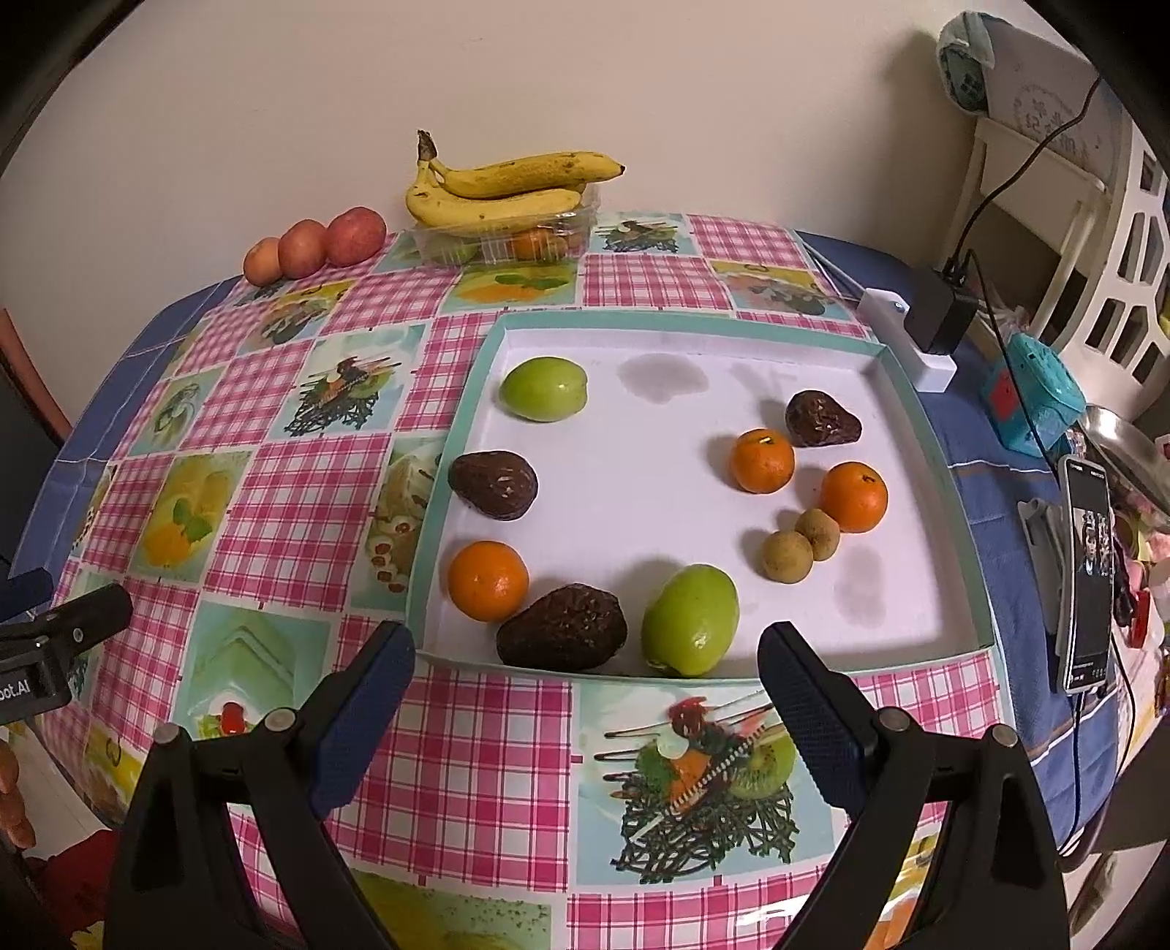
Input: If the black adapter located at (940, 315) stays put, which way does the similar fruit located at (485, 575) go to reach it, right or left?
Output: right
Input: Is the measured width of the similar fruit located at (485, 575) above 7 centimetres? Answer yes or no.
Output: No
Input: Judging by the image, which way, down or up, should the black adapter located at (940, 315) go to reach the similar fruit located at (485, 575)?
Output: down
